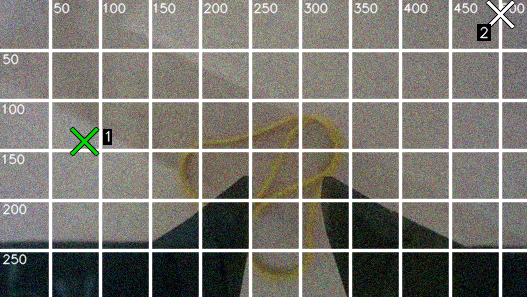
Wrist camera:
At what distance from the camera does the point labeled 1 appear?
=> Relative to the camera, the point labeled 1 sits at a depth of 12.5 centimetres.
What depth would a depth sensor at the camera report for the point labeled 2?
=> From the lens, the point labeled 2 is about 11.4 centimetres away.
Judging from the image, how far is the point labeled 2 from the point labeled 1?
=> The Euclidean distance from the point labeled 2 to the point labeled 1 measures 19.4 centimetres.
